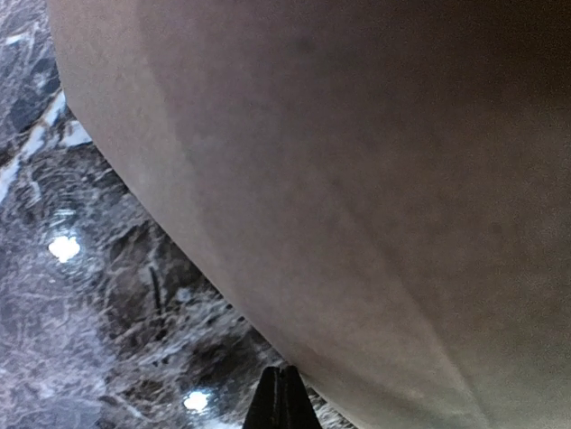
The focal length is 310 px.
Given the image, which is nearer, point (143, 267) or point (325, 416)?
point (143, 267)

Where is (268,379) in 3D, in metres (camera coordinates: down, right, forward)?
(0.048, -0.005, 0.081)

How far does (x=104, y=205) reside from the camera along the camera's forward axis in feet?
0.293

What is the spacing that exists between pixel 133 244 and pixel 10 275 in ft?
0.171

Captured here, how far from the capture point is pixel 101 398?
89 millimetres

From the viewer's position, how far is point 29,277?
0.081m

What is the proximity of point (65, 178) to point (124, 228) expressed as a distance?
2.7cm

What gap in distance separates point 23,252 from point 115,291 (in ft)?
0.124

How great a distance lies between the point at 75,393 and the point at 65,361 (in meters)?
0.014

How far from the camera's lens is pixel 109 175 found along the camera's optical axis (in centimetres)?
8.9

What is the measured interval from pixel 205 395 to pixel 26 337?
72mm

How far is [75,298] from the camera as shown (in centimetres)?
8.7

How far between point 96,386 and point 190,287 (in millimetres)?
57

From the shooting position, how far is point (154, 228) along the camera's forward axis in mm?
95

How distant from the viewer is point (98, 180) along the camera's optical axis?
0.290 feet

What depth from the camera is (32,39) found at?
0.075 meters

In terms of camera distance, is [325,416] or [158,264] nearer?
[158,264]

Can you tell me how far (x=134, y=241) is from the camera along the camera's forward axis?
9.3 centimetres

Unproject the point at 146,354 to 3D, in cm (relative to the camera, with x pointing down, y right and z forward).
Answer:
(5.0, -4.9, 9.5)

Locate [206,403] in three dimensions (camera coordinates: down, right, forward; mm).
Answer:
(73, -30, 101)

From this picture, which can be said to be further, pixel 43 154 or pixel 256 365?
pixel 256 365
